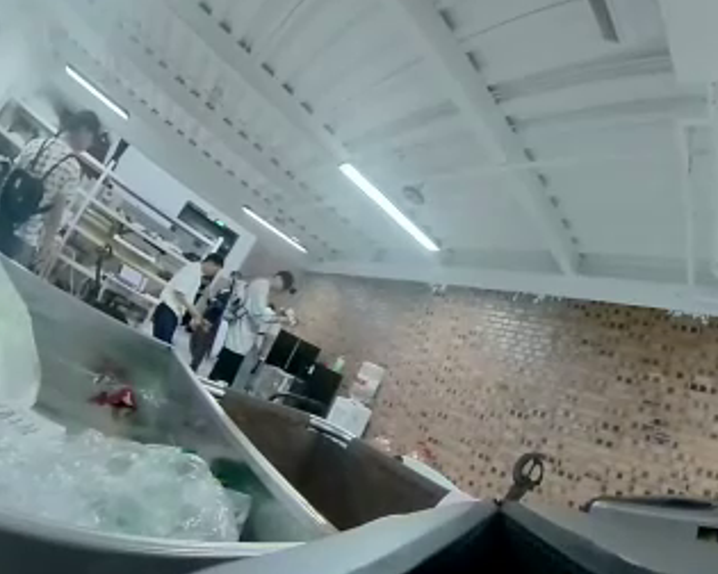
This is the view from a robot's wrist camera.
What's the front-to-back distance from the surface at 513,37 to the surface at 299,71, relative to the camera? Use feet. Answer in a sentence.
Along the viewing axis, the surface at 299,71 lies beyond the surface at 513,37 by 4.2 feet.
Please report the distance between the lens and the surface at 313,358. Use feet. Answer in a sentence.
The camera is separated from the surface at 313,358 by 16.1 feet.
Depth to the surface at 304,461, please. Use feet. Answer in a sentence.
The range from the camera to the surface at 304,461 is 2.0 feet.
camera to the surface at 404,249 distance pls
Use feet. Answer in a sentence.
The range from the camera to the surface at 404,249 is 15.6 feet.
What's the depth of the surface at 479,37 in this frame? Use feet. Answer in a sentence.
Seen from the camera, the surface at 479,37 lies at a depth of 5.2 feet.
